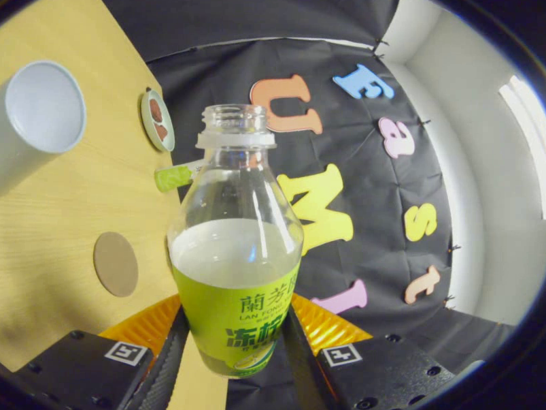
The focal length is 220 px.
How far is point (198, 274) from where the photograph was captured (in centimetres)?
8.1

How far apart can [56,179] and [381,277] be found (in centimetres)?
111.2

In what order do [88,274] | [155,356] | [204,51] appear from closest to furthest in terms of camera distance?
[155,356] → [88,274] → [204,51]

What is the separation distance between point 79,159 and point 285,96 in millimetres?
820

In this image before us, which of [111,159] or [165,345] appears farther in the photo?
[111,159]

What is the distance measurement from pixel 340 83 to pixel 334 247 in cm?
88.6

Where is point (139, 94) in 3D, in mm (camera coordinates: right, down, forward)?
(-395, -403, 501)

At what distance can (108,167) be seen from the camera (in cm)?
30.7

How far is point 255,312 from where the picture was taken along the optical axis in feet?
0.287

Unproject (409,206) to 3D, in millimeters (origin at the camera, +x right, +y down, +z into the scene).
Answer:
(692, 7, 938)

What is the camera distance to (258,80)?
0.780 meters

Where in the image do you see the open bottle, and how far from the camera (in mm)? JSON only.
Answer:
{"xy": [236, 244], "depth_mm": 81}

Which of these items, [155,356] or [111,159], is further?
[111,159]

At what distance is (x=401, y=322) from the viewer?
2.689 feet

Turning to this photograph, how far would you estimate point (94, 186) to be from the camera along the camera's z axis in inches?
9.98

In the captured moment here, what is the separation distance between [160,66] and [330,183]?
0.948 metres

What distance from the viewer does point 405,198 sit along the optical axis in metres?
0.935

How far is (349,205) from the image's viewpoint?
0.872 metres
